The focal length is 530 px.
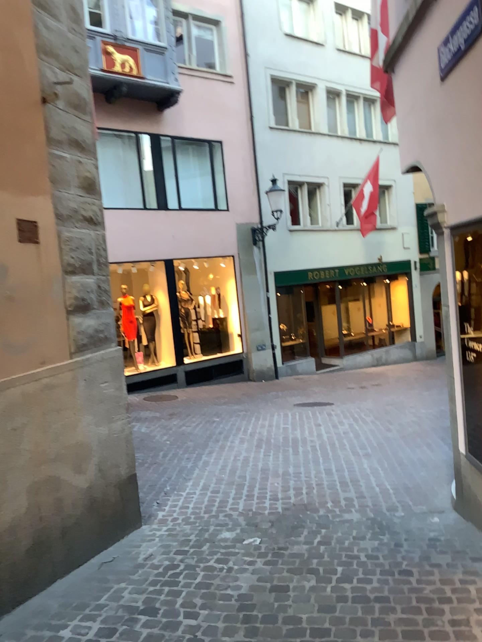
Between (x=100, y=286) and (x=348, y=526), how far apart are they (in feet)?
8.03

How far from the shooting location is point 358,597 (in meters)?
2.73

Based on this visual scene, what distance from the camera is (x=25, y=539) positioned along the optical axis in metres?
2.93

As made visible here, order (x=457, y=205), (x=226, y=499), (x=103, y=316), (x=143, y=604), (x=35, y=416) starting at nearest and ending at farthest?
1. (x=143, y=604)
2. (x=35, y=416)
3. (x=457, y=205)
4. (x=103, y=316)
5. (x=226, y=499)

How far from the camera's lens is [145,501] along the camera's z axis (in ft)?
14.9

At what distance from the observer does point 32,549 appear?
2.98m

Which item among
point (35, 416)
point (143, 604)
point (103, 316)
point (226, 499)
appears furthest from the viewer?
point (226, 499)

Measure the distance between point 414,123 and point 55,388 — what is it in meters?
3.26

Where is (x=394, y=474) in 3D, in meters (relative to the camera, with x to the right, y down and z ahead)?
(1.39, 1.45, 4.82)

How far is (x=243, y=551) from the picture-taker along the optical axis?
11.2 ft

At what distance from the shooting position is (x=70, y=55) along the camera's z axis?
3.67 meters

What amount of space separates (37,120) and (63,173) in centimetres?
37

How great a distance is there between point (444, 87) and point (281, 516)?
10.3ft

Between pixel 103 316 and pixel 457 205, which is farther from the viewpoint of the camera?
pixel 103 316

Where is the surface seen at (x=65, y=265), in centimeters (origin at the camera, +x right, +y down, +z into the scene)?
(-113, -31, 346)

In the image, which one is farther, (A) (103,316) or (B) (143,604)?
(A) (103,316)

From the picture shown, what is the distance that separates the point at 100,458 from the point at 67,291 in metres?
1.19

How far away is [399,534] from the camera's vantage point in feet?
11.6

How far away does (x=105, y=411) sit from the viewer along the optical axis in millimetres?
3777

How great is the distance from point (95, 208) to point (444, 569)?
320 cm

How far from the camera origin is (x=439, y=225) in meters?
3.66

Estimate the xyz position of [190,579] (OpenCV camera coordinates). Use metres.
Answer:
(-0.28, 1.54, 3.09)
